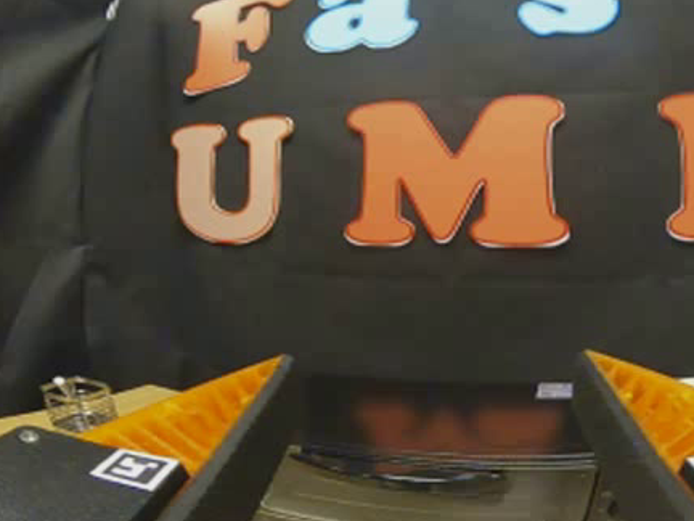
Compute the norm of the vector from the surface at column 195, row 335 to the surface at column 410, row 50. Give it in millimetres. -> 729 mm
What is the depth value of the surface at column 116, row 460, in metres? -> 0.087 m
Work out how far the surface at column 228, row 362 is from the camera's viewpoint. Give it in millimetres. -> 978 mm
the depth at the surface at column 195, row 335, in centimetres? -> 100.5 cm
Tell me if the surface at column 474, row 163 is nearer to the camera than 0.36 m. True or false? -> false
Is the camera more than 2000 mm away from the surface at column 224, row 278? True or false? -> false
